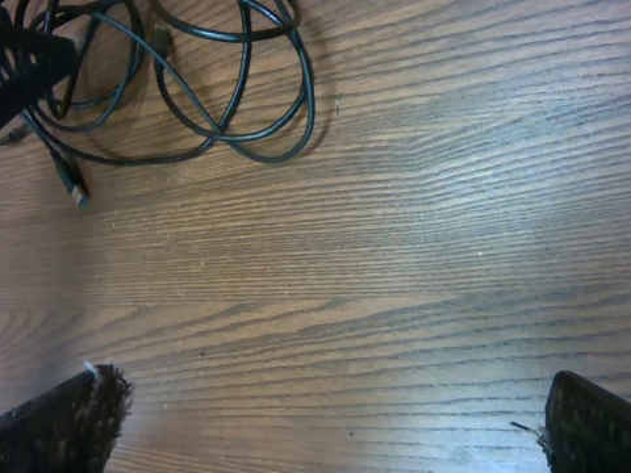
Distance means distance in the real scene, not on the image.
straight-line distance the point at (260, 402) to the point at (107, 141): 0.242 metres
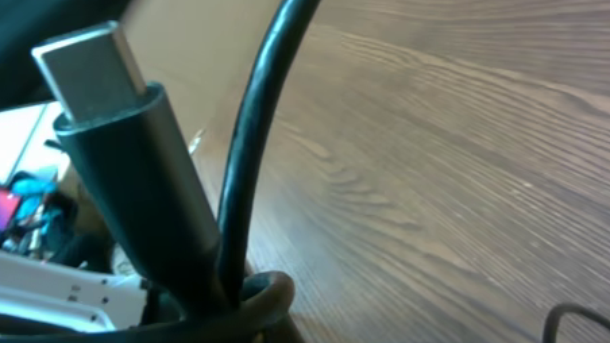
straight-line distance the point at (222, 95) to the point at (320, 127): 0.422 metres
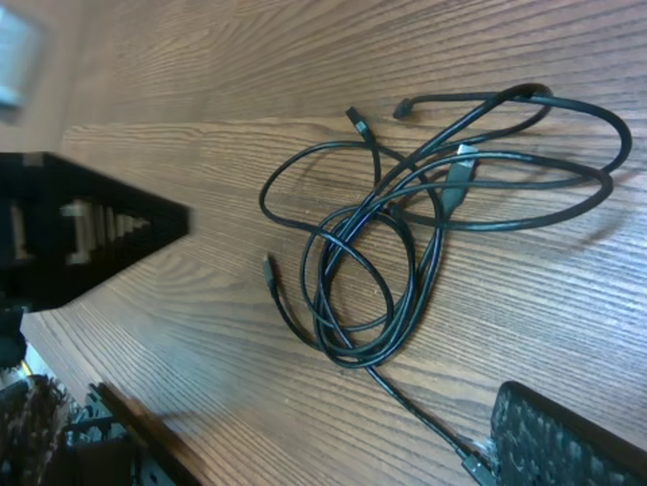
straight-line distance the point at (619, 342) to the point at (135, 416): 0.491 metres
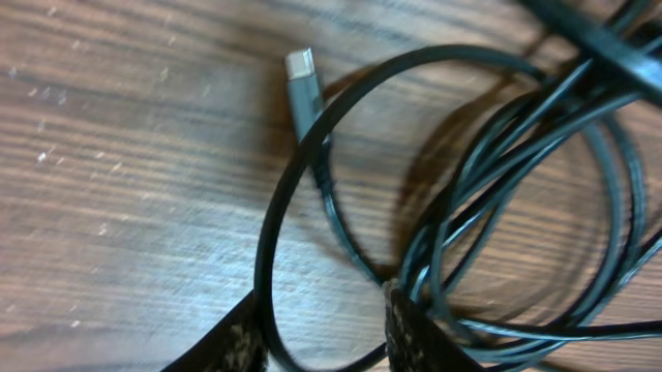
straight-line distance the point at (408, 229) to the point at (72, 334): 0.133 metres
